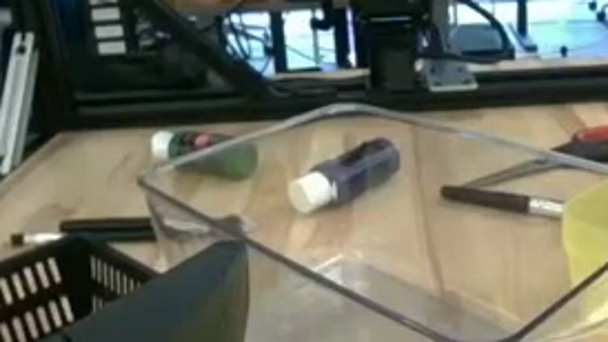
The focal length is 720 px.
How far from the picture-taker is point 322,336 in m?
0.29

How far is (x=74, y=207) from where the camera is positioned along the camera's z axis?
0.61 metres

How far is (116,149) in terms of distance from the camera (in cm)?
72.7

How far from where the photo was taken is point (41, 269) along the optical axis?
0.42 meters

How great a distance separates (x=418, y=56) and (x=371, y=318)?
0.53 m

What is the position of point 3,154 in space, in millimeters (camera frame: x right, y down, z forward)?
(-274, -16, 702)

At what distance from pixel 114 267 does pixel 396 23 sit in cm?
41.7

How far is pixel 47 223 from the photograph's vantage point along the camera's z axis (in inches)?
23.04

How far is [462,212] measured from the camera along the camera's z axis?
493 mm

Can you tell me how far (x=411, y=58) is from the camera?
0.73 m

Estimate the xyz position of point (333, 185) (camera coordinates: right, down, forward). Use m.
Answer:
(0.024, 0.011, 0.549)

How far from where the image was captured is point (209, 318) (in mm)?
91

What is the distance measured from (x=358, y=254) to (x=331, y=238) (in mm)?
31

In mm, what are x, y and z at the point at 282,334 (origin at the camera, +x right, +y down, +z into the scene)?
(-8, 73, 330)

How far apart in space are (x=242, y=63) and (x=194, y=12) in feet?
3.30

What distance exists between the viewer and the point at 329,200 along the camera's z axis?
21.85 inches

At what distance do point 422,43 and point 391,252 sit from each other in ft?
1.08

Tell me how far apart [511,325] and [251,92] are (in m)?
0.45
